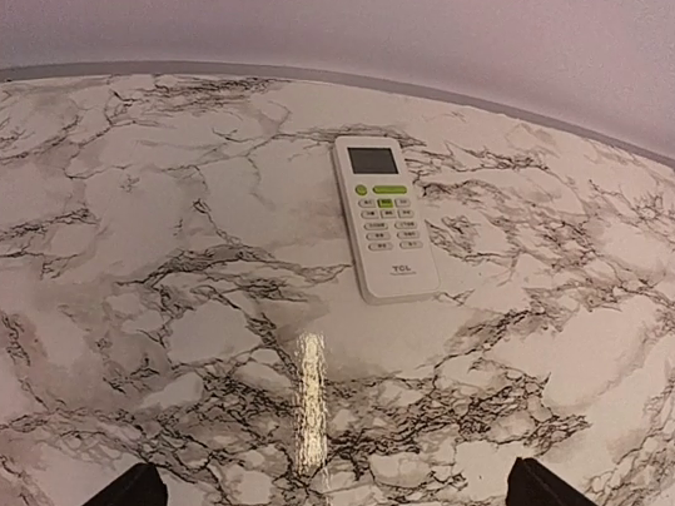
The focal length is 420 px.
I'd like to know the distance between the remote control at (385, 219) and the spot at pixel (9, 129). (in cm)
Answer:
34.1 centimetres.
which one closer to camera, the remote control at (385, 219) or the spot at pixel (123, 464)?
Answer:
The spot at pixel (123, 464).
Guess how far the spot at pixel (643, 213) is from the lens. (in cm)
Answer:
41.0 centimetres.
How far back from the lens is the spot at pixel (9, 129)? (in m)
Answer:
0.291 metres.
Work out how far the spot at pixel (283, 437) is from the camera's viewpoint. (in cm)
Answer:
23.3 centimetres.
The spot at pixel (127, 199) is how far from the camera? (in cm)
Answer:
28.4 centimetres.
